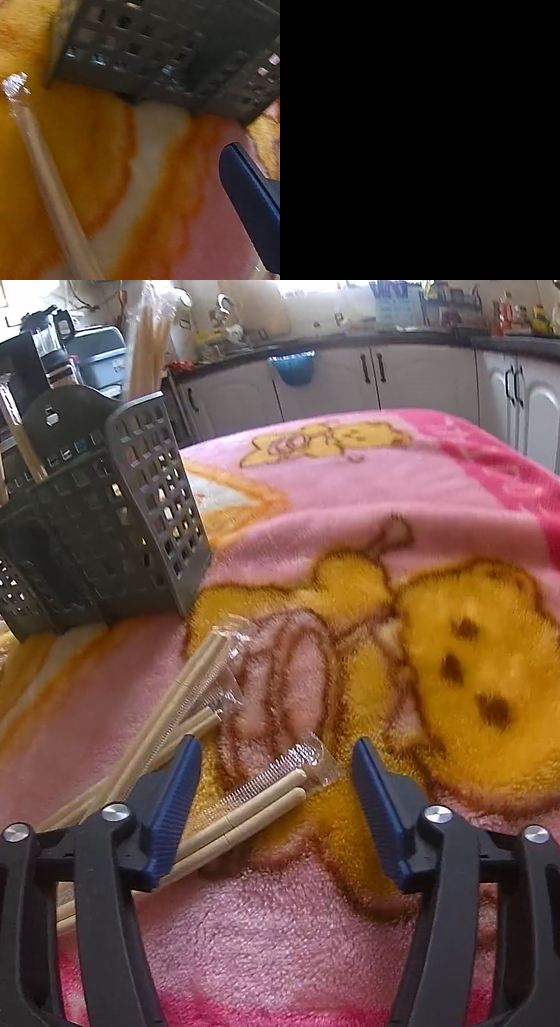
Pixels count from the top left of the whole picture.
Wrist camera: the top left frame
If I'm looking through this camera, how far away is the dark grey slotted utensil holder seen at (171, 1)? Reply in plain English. The depth is 130 mm.
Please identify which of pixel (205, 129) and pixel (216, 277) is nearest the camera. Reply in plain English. Pixel (216, 277), it seems.
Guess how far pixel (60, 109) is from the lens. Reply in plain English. It's 162 mm away.
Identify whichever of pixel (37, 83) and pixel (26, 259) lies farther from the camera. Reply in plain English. Pixel (37, 83) is more distant.
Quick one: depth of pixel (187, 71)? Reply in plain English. Depth: 184 mm.
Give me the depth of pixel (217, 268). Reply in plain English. The depth is 168 mm.
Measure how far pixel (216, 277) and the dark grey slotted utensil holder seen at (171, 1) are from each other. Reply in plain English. Somewhere around 154 mm.
